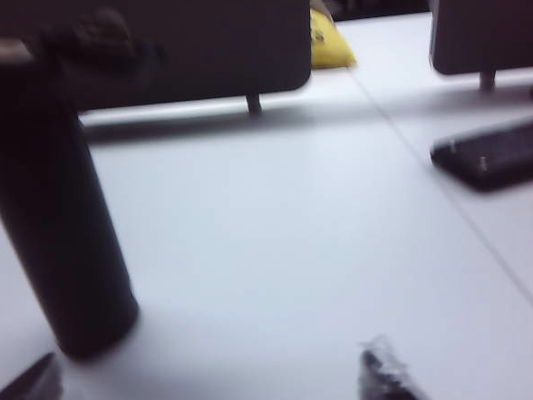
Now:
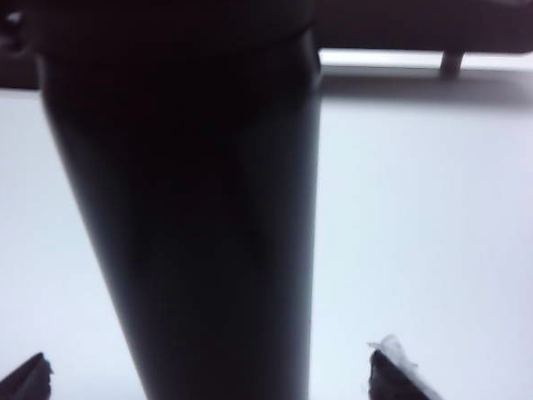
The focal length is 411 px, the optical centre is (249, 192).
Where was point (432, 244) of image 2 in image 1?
[229, 214]
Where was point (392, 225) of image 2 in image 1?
[206, 209]
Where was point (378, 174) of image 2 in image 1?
[201, 182]
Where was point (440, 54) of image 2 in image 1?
[248, 101]
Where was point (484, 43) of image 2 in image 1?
[272, 90]
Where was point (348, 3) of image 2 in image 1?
[175, 73]
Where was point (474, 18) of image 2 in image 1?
[260, 75]
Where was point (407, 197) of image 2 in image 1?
[218, 192]
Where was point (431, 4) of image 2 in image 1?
[230, 68]
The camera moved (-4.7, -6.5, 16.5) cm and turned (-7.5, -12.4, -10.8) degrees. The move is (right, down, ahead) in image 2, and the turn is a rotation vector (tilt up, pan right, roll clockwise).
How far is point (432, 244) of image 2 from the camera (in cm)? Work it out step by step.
In image 1: (229, 214)
Lens distortion: small
Without the rotation = (229, 214) rotated by (7.5, 12.4, 10.8) degrees = (320, 164)
Disparity in x = 320 - 432 = -112 px
Pixels from centre = 320 - 249 = 71 px
Depth = (focal length * move right - pixels from centre * move ahead) / disparity = (411 * (-4.7) - 71 * 16.5) / (-112) = (-1931.7 - 1171.5) / (-112) = -3103.2 / (-112) = 27.7 cm
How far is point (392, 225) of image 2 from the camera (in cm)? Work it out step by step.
In image 1: (206, 209)
Lens distortion: small
Without the rotation = (206, 209) rotated by (7.5, 12.4, 10.8) degrees = (298, 155)
Disparity in x = 298 - 392 = -94 px
Pixels from centre = 298 - 249 = 49 px
Depth = (focal length * move right - pixels from centre * move ahead) / disparity = (411 * (-4.7) - 49 * 16.5) / (-94) = (-1931.7 - 808.5) / (-94) = -2740.2 / (-94) = 29.2 cm
